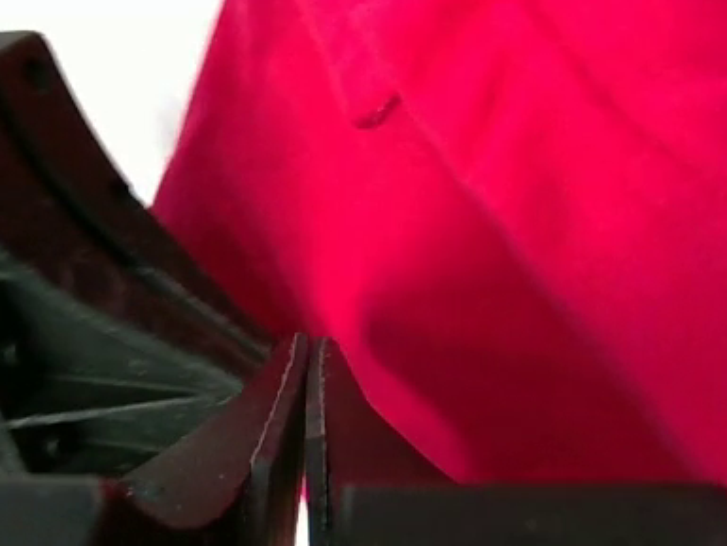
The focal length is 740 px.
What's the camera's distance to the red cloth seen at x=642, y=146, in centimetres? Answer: I'd say 11.3 cm.
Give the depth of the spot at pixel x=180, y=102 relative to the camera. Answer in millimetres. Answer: Roughly 244 mm.
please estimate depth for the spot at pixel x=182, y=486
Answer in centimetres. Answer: Maybe 7.6 cm.
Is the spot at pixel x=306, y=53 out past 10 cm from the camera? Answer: yes
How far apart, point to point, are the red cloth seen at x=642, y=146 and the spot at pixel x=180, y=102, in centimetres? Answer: Straight line: 17.1 cm.
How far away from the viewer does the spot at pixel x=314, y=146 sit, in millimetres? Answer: 180 mm.
